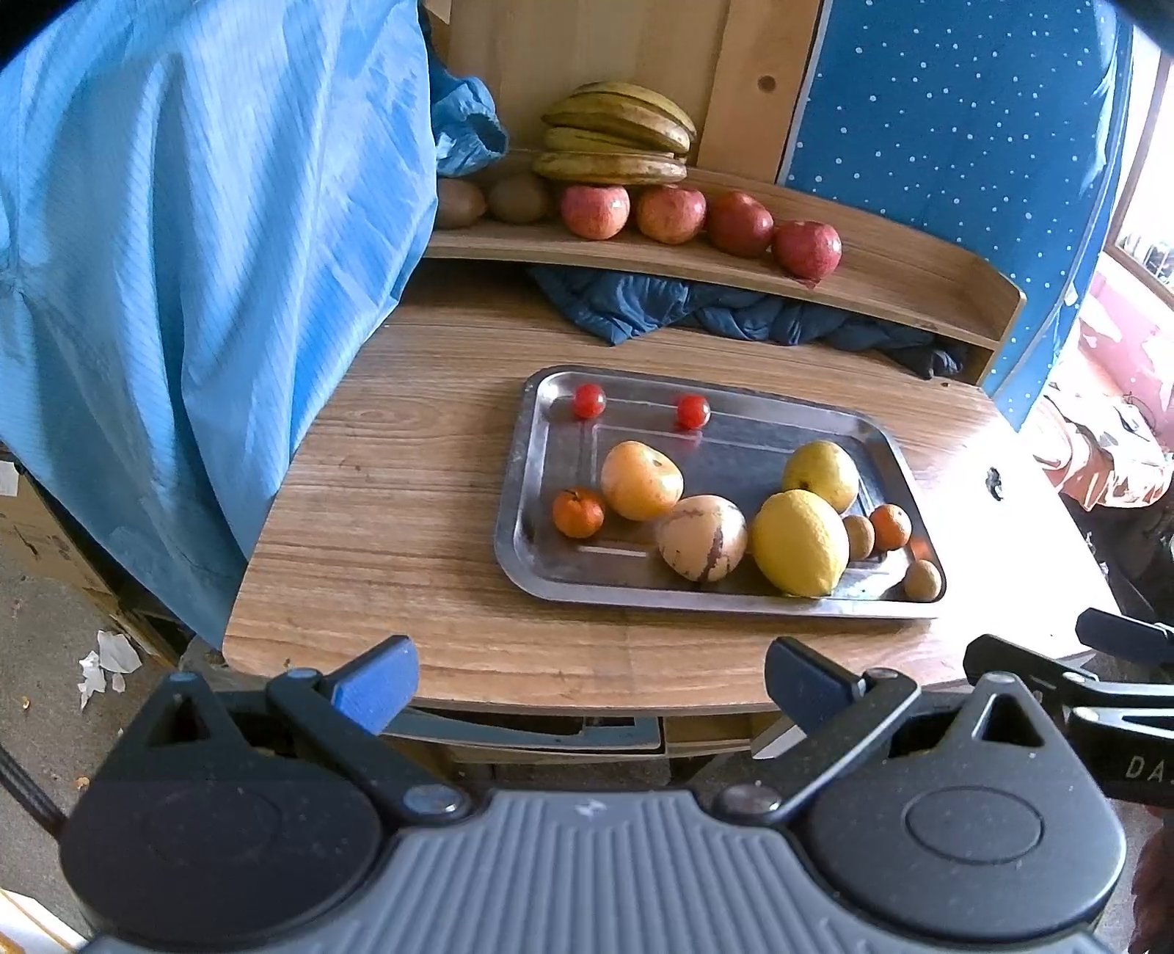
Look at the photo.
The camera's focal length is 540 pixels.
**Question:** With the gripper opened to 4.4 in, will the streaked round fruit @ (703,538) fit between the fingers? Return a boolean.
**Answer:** true

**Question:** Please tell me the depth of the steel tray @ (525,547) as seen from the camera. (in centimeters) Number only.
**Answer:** 30.1

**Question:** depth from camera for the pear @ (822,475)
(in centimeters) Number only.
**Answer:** 31.1

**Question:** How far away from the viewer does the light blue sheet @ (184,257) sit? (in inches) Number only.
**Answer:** 8.9

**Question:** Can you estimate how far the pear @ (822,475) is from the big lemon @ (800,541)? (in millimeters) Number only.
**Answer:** 59

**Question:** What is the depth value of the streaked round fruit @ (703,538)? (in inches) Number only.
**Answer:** 11.0

